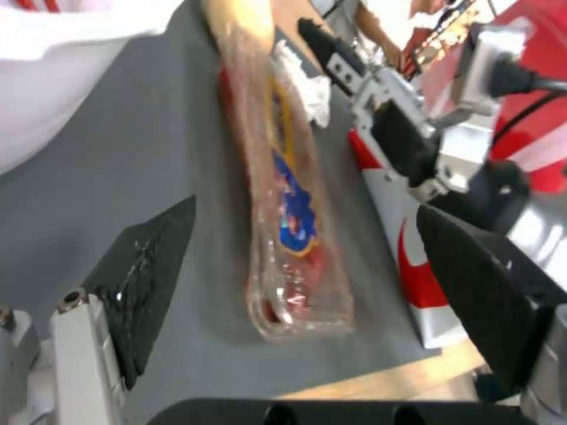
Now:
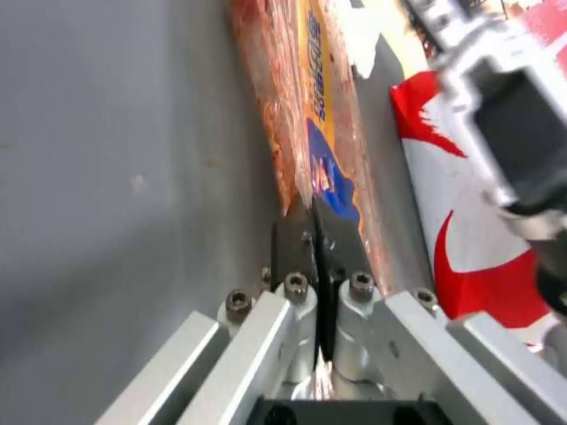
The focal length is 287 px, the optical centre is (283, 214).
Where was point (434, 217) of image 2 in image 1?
[392, 227]
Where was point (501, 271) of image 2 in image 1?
hidden
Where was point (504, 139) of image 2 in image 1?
[395, 153]
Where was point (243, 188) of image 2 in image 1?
[243, 211]
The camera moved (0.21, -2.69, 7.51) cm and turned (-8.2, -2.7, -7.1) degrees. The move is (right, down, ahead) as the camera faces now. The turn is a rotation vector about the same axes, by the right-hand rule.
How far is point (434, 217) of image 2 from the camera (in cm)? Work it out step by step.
In image 1: (392, 227)
Lens distortion: small
Without the rotation = (392, 227) rotated by (8.2, 2.7, 7.1) degrees = (408, 200)
Shift in x = 408 - 434 = -26 px
Pixels from centre = 408 - 283 = 125 px
Depth = (focal length · move right - pixels from centre · move ahead) / shift = (287 · 0.21 - 125 · 7.51) / (-26) = (60.27 - 938.75) / (-26) = -878.48 / (-26) = 33.8 cm
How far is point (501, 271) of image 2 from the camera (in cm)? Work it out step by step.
In image 1: hidden, so can't triangulate
Estimated depth ≈ 28.4 cm
